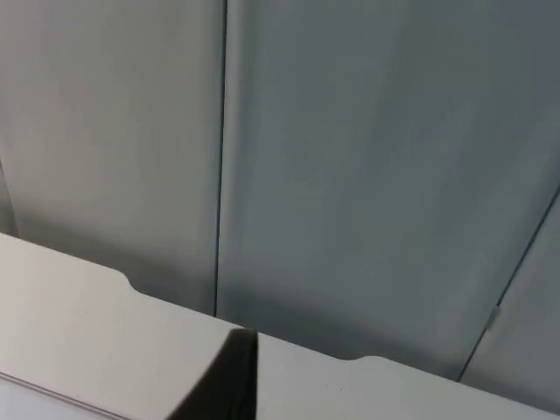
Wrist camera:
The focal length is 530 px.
I want to know how far the spot at (528, 150) is from the camera. (in metres) Digits only. 0.564
What's the range from the camera to the spot at (307, 224)? (in metres) Digits only. 0.732
From where this photo was taken, how far away is the spot at (367, 117)? (in metres) Digits only. 0.606
How distant is the spot at (348, 234) from the spot at (195, 319)? (in metres) Digits only. 0.271
What's the camera's distance to the spot at (153, 198)? (in metres) Digits only. 0.812
